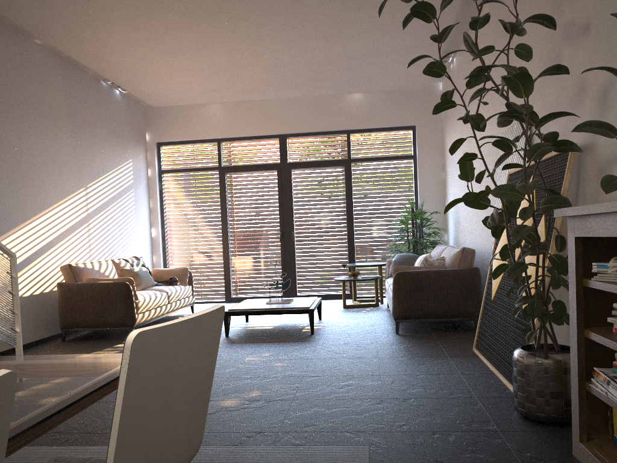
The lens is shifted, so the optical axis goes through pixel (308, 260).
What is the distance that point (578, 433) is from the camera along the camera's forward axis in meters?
2.47

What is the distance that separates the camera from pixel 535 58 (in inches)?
163

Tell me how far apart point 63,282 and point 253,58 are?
3637 millimetres

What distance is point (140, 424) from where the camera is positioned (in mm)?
1113

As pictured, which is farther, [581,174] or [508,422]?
[581,174]

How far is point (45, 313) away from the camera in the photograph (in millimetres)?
6279

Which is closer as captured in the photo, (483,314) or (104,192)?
(483,314)

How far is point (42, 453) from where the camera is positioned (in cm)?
283

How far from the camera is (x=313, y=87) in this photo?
830 centimetres

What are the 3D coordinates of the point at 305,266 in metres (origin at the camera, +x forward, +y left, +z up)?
(9.41, 0.05, -0.10)

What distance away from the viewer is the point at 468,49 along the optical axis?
3.02m

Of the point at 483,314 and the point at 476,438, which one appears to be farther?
the point at 483,314

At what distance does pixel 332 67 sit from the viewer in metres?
7.37

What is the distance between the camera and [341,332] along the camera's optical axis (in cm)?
607

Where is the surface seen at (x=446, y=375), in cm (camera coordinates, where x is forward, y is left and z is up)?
(403, -105, -87)

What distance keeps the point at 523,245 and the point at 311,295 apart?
5.68 meters

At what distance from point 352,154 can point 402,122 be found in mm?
983

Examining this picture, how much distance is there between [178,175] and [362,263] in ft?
12.0

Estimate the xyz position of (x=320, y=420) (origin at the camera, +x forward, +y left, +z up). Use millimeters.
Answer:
(3171, -73, -948)

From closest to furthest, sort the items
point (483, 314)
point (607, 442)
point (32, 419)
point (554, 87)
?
point (32, 419), point (607, 442), point (554, 87), point (483, 314)

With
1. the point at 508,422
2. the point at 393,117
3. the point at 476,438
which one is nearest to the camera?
the point at 476,438

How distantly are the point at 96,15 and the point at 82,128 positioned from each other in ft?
7.28

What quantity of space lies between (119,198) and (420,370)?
588cm
